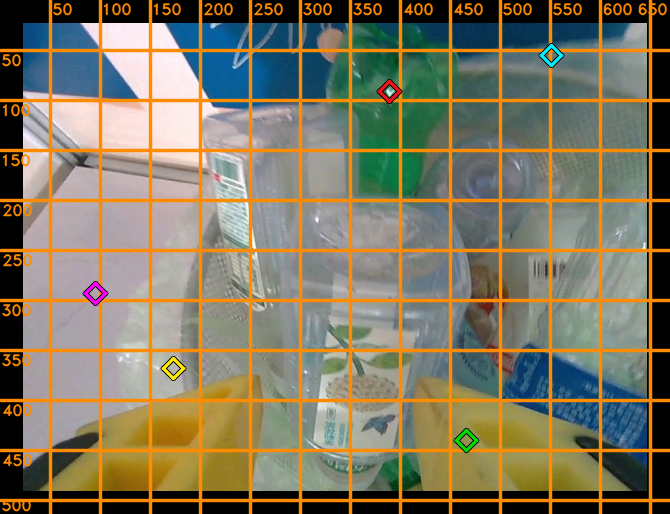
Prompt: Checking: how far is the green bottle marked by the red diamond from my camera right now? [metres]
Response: 0.175

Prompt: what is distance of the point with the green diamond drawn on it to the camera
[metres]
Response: 0.062

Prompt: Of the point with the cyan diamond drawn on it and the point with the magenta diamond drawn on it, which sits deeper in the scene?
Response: point with the magenta diamond drawn on it

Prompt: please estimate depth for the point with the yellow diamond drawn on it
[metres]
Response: 0.159

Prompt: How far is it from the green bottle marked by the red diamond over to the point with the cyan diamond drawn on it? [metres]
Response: 0.099

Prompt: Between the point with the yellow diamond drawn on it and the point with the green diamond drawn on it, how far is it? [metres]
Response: 0.132

